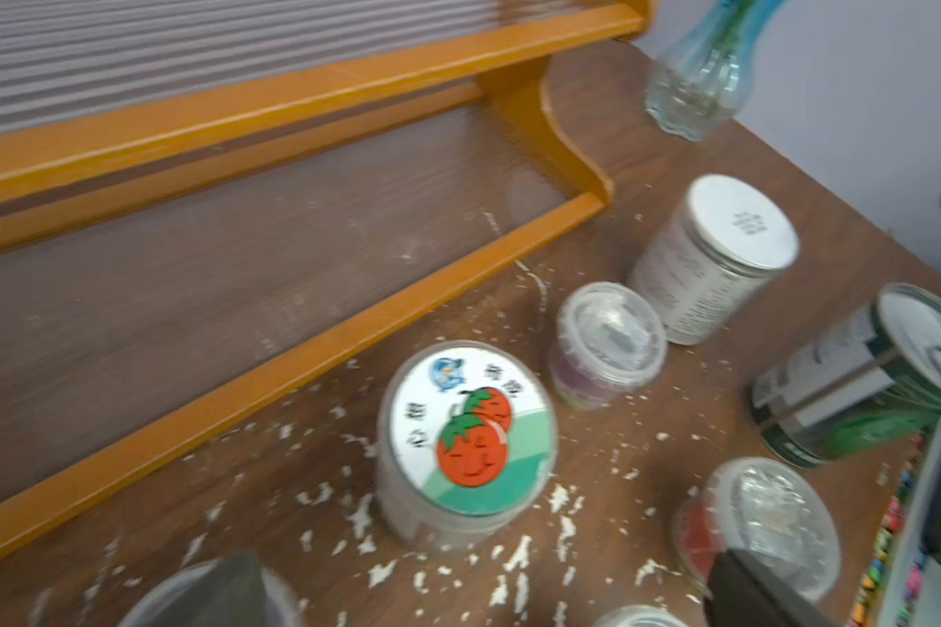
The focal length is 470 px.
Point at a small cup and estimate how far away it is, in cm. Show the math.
Location: (610, 348)
Endpoints: (575, 290), (626, 392)
Size in pixels = √((626 - 575)² + (392 - 290)²) = 114 px
True size ≈ 6.8 cm
Depth = focal length × true size / size in pixels = 470 × 6.8 / 114 = 28.0 cm
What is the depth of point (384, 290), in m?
0.343
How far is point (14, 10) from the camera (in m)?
0.196
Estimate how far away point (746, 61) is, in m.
0.502
